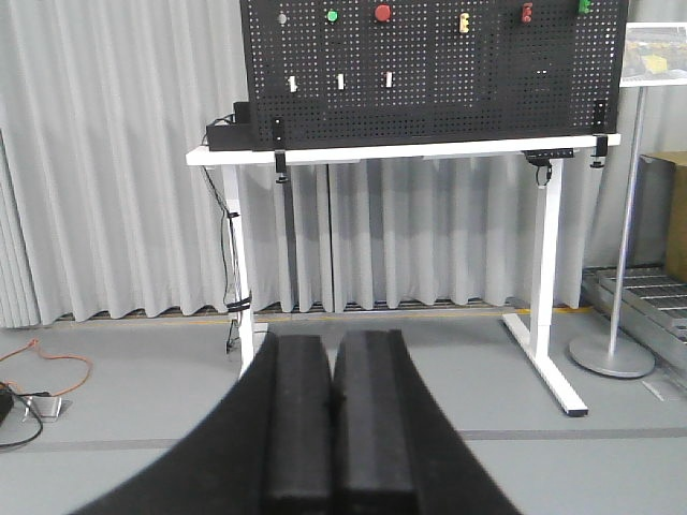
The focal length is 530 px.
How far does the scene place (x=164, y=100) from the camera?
208.4 centimetres

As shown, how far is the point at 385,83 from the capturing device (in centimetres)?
139.6

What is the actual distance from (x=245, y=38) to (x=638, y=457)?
4.978 ft

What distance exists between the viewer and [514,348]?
201.2 centimetres

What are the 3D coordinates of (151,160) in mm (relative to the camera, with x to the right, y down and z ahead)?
(-750, -306, 2177)

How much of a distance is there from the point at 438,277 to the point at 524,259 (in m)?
0.37

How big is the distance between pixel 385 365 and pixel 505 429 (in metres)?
1.63

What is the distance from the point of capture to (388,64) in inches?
54.41

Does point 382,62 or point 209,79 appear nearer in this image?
point 382,62

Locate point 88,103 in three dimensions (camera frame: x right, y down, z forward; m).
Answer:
(-0.969, -0.519, 2.091)

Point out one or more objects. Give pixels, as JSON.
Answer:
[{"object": "toggle switch", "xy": [527, 14]}, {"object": "red button", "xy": [383, 14]}]

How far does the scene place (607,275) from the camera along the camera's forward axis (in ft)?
7.40

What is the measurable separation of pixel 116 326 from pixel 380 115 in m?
1.56

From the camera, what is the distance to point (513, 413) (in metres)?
1.63

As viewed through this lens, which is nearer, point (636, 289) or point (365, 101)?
point (365, 101)

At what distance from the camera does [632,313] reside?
197.5 centimetres

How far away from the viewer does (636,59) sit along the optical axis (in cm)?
155.1
